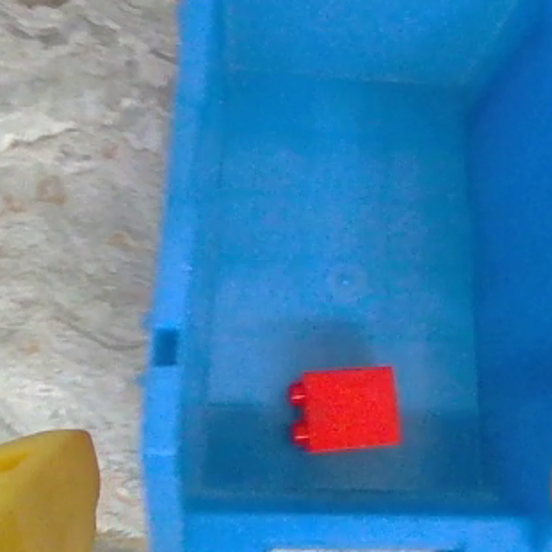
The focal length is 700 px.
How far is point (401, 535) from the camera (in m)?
0.253
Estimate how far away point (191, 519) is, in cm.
24.5
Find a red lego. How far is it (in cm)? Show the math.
Pixel: (349, 406)
Edges: (302, 414), (398, 404)
Span in the image = √((398 − 302)² + (414 − 404)²) = 97 px
Physical span ≈ 4.0 cm
Distance = focal length × physical span / span in the image = 700 × 4.0 / 97 = 28.9 cm
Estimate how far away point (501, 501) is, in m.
0.292
